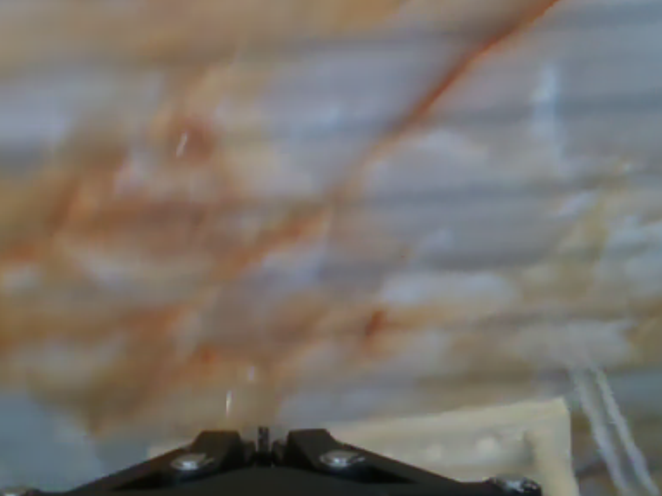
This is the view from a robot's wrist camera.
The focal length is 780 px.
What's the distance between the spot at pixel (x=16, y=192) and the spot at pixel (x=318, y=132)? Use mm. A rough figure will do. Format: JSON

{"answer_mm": 143}

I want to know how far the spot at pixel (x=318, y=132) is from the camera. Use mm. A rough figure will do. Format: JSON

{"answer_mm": 344}

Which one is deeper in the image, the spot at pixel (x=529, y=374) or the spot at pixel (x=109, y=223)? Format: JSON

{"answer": "spot at pixel (x=529, y=374)"}

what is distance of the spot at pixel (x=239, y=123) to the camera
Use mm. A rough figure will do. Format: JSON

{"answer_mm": 340}

